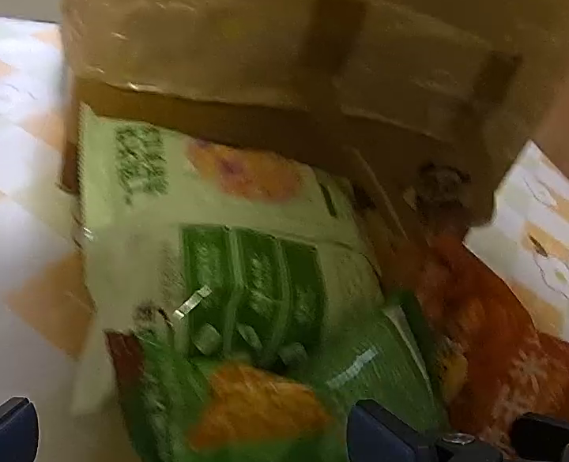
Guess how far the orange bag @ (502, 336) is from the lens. I'd estimate 21.9 cm.
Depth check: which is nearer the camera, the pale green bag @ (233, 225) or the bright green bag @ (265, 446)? The bright green bag, it seems.
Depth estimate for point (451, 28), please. 25.9 cm or so.
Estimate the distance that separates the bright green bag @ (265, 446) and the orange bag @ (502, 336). My estimate is 11.5 cm.
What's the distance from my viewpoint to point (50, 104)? 34.4 cm from the camera.
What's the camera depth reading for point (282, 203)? It's 23.4 cm away.
